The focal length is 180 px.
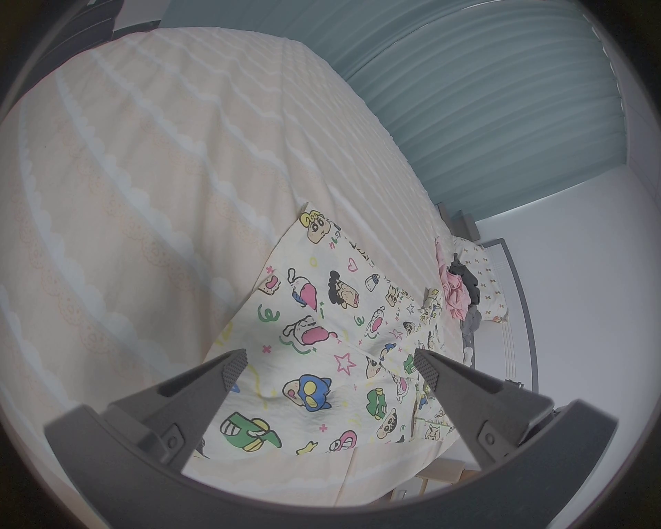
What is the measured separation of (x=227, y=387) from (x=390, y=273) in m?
0.34

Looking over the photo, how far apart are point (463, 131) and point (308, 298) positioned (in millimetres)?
1503

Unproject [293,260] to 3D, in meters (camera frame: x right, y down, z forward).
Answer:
(-0.039, -0.004, 0.191)

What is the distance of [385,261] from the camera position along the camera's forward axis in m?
0.35

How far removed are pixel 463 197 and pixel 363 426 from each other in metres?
1.82

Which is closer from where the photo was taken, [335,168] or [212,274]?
[212,274]

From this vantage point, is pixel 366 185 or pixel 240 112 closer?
pixel 240 112

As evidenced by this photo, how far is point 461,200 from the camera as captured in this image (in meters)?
1.35

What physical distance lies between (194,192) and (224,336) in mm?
132

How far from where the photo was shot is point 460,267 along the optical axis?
80.7cm

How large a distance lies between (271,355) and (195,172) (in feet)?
0.62

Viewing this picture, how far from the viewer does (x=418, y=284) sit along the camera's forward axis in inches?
18.11

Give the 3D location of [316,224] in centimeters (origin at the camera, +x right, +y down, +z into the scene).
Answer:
(-1.6, -5.0, 22.1)

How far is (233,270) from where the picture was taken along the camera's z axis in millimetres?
146

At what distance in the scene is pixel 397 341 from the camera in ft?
0.89

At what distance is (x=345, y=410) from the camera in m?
0.16

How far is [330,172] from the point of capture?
302 mm

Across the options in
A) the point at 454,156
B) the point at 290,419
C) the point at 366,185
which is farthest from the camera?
the point at 454,156

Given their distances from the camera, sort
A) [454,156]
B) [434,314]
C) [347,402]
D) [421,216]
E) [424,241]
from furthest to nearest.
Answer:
[454,156] > [421,216] > [424,241] > [434,314] > [347,402]

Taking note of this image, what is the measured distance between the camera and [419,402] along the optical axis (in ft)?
0.92

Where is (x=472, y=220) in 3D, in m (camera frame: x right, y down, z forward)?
(1.413, -0.438, 1.454)

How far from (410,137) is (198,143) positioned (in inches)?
53.72

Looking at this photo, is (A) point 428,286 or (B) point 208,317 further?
(A) point 428,286
